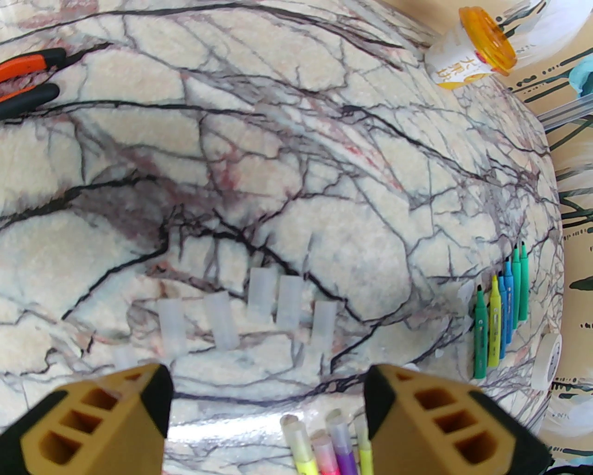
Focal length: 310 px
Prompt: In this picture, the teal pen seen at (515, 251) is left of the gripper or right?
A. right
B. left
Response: A

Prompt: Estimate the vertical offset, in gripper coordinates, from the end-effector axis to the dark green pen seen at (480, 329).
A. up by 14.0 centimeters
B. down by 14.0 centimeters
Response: B

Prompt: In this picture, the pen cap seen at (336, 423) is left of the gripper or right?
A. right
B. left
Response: A

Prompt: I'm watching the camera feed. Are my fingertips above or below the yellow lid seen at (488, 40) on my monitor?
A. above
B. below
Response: B

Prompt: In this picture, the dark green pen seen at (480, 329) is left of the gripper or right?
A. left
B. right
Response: B

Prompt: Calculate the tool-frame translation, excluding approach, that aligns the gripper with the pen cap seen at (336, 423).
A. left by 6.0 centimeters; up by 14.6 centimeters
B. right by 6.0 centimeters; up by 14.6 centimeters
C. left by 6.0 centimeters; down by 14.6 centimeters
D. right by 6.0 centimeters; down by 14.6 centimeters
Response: D

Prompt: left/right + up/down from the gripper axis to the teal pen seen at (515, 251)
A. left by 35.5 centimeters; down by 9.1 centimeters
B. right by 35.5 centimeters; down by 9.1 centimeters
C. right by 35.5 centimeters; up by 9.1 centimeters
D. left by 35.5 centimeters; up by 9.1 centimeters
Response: B

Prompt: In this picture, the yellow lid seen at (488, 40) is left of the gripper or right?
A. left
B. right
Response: B

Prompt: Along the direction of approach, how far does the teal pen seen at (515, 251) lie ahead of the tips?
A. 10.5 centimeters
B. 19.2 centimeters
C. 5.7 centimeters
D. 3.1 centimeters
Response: B

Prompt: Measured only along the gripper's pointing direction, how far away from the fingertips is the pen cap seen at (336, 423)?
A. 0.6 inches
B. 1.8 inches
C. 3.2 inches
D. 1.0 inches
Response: B

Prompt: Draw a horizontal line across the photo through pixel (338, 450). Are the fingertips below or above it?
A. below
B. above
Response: B

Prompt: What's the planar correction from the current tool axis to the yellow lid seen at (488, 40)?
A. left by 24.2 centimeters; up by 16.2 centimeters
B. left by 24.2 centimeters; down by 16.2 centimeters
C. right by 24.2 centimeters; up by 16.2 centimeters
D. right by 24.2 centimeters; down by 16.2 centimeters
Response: C

